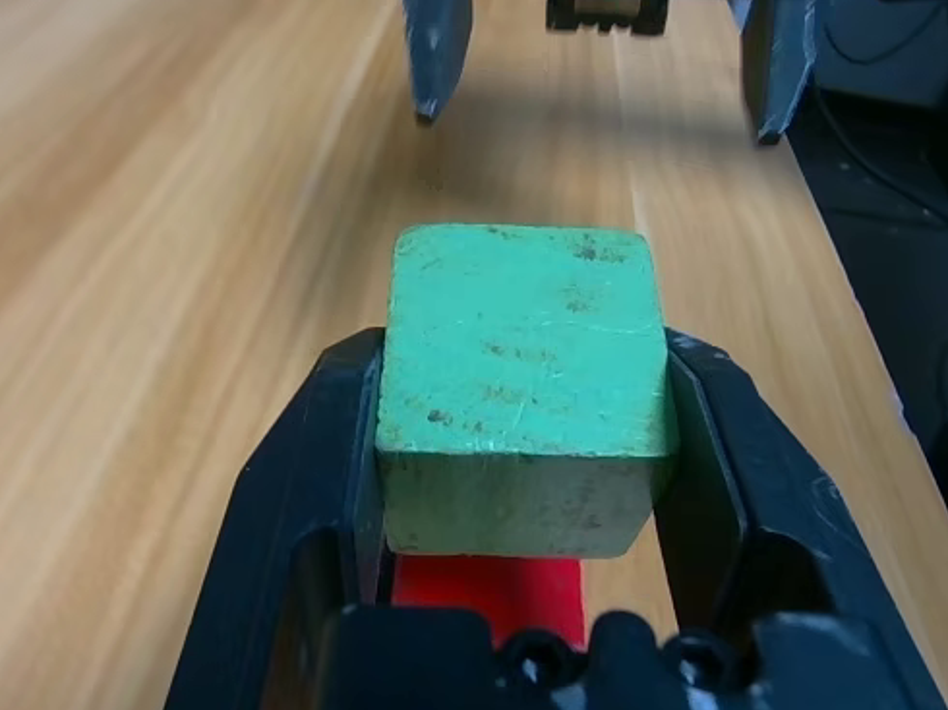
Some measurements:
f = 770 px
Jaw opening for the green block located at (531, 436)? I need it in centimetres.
4.0
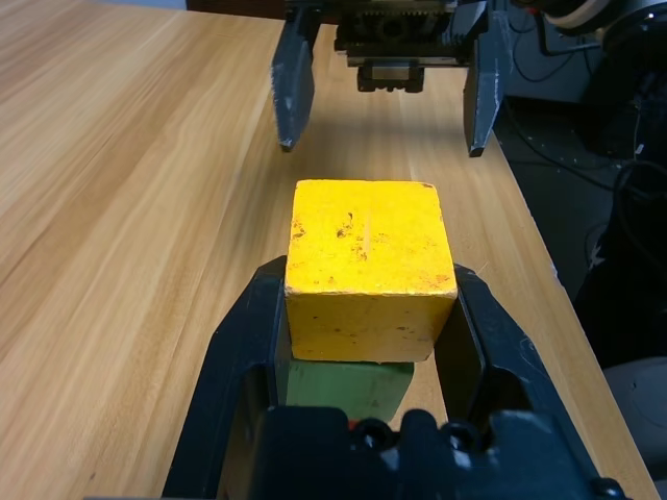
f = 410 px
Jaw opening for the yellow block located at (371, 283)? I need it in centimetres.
3.9
